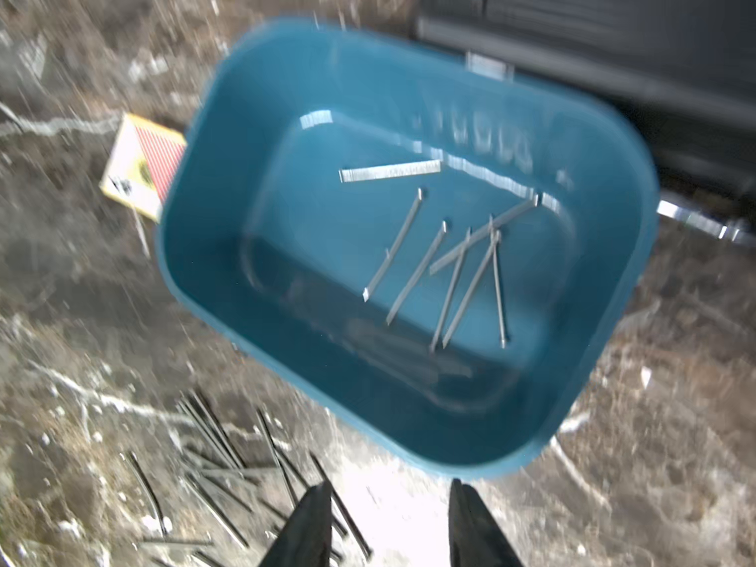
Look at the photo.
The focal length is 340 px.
Which direction, up or down in its own view, must the hand go to point right at the teal storage box at pixel (222, 155)? Answer in JSON.
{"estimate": "up"}
Relative to the TCP, is the orange-white card box at pixel (145, 165) off to the right? Answer in JSON.
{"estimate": false}
For alignment with the black ribbed case at pixel (687, 63), would you move the gripper left or right? Answer in JSON.
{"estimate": "right"}
If I'm looking through this camera, how far away is the teal storage box at pixel (222, 155)? (Unit: millimetres) Answer in JSON.
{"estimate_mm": 225}
Ignoring left-right and up-down, how far ahead of the fingers along the gripper's pointing direction is the orange-white card box at pixel (145, 165)? (Unit: millimetres) Answer in JSON.
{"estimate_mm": 231}
Is the orange-white card box at pixel (145, 165) higher or lower than the gripper's aim point in the wrist camera, and by what distance? (Unit: millimetres) Answer in JSON. Use signs: + is up.
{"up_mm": 61}
Gripper needs to go left or right to reach the teal storage box at pixel (222, 155)? Answer in JSON.
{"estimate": "left"}
